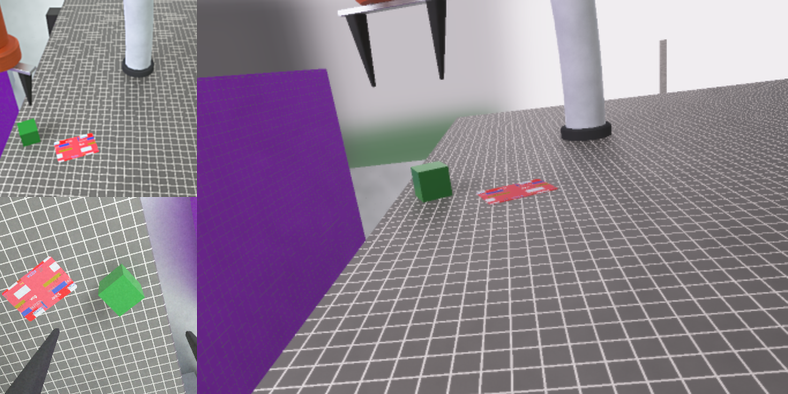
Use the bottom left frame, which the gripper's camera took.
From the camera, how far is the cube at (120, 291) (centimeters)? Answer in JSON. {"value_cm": 24.5}
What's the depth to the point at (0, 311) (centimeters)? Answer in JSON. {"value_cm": 31.0}
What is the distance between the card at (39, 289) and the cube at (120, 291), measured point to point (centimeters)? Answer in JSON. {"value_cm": 11.1}
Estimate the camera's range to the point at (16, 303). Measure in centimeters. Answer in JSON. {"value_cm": 30.2}
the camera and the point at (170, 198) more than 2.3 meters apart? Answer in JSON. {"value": false}
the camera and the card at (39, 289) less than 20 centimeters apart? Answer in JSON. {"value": false}
